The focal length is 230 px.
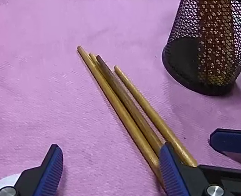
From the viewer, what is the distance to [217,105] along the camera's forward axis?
182 mm

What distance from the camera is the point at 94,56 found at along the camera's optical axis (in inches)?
7.63

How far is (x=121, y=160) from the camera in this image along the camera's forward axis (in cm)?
13.8

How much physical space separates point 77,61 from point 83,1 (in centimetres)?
11.2

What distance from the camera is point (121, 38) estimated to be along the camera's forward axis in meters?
0.221

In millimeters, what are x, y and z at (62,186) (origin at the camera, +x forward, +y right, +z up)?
(121, -33, -52)

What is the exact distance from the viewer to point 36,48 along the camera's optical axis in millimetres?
193

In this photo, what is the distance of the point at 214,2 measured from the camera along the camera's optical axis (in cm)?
13.7

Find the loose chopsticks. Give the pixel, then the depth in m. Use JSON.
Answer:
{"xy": [124, 106], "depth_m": 0.165}

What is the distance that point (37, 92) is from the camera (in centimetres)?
16.2

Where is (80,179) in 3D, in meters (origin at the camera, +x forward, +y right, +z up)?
(0.126, -0.023, -0.048)

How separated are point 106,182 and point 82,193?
0.015m

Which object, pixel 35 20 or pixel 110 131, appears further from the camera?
pixel 35 20

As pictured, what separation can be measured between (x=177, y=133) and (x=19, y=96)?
0.119m

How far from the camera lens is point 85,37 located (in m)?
0.214

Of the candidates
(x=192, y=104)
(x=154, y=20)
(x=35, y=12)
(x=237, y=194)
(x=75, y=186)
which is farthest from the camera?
(x=154, y=20)

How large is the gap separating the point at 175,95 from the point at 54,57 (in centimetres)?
10.8

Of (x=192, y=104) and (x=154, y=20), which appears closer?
(x=192, y=104)
